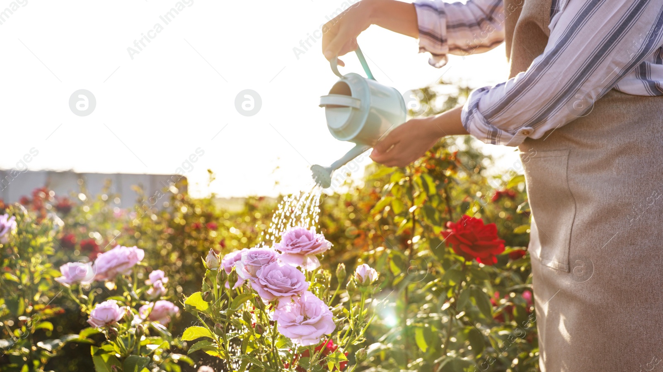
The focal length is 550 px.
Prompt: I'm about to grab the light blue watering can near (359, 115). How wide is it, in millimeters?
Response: approx. 169 mm

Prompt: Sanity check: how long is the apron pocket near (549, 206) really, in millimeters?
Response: approx. 221 mm

